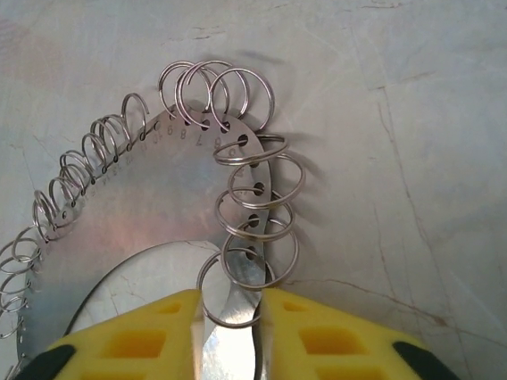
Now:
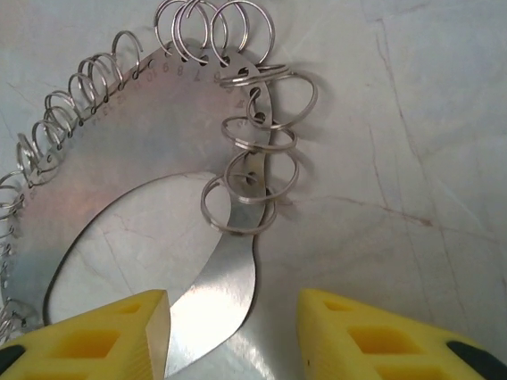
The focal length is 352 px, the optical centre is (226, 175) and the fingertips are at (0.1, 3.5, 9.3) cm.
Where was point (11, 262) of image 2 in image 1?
[27, 317]
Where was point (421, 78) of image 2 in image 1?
[429, 154]
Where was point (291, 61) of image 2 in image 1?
[291, 128]
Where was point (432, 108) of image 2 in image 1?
[442, 188]
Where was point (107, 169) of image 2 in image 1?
[115, 230]
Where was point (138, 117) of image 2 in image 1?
[144, 179]
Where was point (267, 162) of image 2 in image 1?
[267, 234]
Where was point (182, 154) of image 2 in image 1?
[184, 221]
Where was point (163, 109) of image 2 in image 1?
[167, 172]
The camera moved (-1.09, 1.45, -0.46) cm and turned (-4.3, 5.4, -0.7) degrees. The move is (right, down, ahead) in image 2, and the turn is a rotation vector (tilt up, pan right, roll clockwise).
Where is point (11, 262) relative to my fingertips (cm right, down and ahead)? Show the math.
In image 1: (27, 317)
Lens distortion: small
Without the rotation = (27, 317) rotated by (4.3, -5.4, 0.7) degrees = (-15, 292)
Parallax in y = 292 - 262 = 30 px
Pixels from centre = 292 - 175 = 117 px
Depth = (focal length · move down - pixels from centre · move ahead) / parallax = (352 · 1.45 - 117 · (-0.46)) / 30 = (510.4 - (-53.82)) / 30 = 564.22 / 30 = 18.8 cm
Right of the camera = (x - centre x) · depth / focal length = (11 - 226) · 18.8 / 352 = -11.5 cm
Down from the camera = (y - centre y) · depth / focal length = (262 - 175) · 18.8 / 352 = 4.6 cm
From the fingertips = (right, down, depth) - fingertips = (-11.5, 4.6, 18.8) - (0.1, 3.5, 9.3) = (-11.6, 1.1, 9.5) cm
Would closing now pinch that exact spot? no
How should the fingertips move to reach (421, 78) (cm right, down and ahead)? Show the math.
In image 1: (429, 154)
Lens distortion: small
Without the rotation = (429, 154) rotated by (4.3, -5.4, 0.7) degrees = (389, 131)
Parallax in y = 131 - 78 = 53 px
Pixels from centre = 131 - 175 = -44 px
Depth = (focal length · move down - pixels from centre · move ahead) / parallax = (352 · 1.45 - (-44) · (-0.46)) / 53 = (510.4 - 20.24) / 53 = 490.16 / 53 = 9.2 cm
Right of the camera = (x - centre x) · depth / focal length = (421 - 226) · 9.2 / 352 = 5.1 cm
Down from the camera = (y - centre y) · depth / focal length = (78 - 175) · 9.2 / 352 = -2.5 cm
From the fingertips = (right, down, depth) - fingertips = (5.1, -2.5, 9.2) - (0.1, 3.5, 9.3) = (5.0, -6.0, -0.1) cm
Would closing now pinch that exact spot? no
